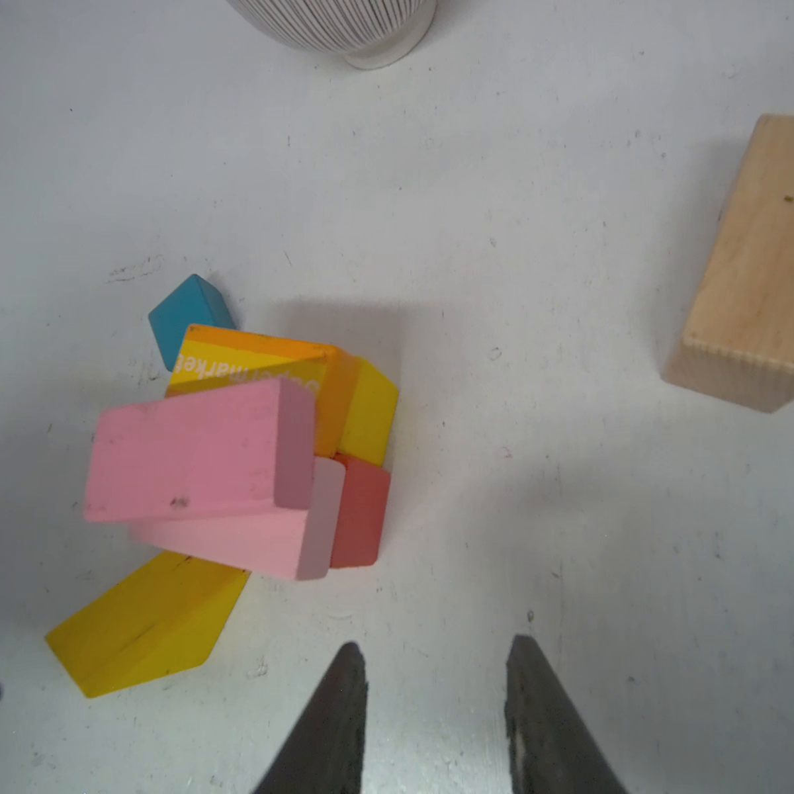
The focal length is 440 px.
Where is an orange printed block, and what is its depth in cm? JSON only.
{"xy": [264, 358], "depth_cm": 12.8}
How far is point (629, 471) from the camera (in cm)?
12.8
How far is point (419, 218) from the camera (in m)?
0.173
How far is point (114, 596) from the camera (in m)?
0.148
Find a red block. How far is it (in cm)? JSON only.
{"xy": [360, 508], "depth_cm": 13.6}
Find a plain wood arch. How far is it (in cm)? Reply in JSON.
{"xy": [785, 262], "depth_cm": 10.1}
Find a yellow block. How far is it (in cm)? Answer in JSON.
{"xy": [146, 626], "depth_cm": 14.1}
